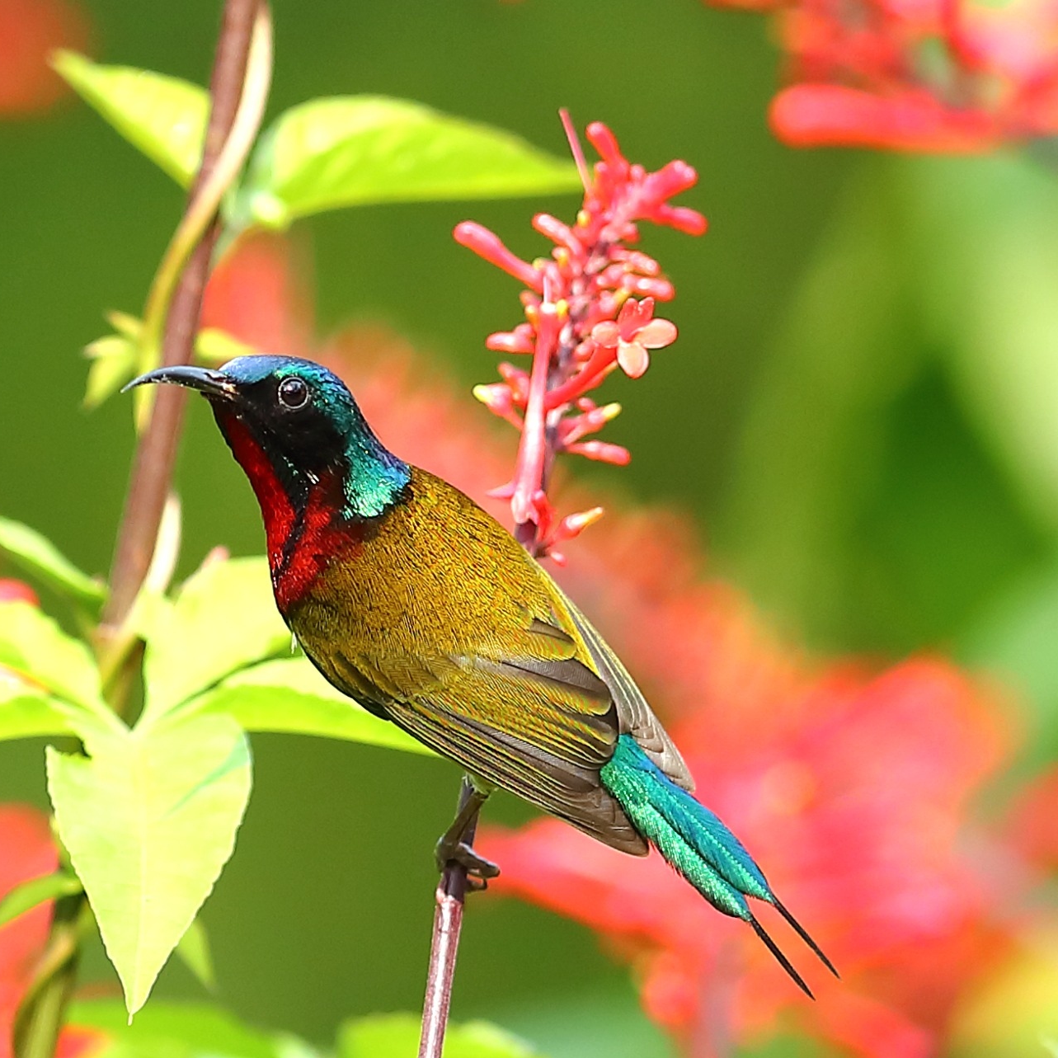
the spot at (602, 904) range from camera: 408 mm
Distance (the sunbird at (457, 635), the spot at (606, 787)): 23 mm
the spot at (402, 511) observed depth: 309 mm
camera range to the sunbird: 299 mm
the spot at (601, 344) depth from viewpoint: 275 mm
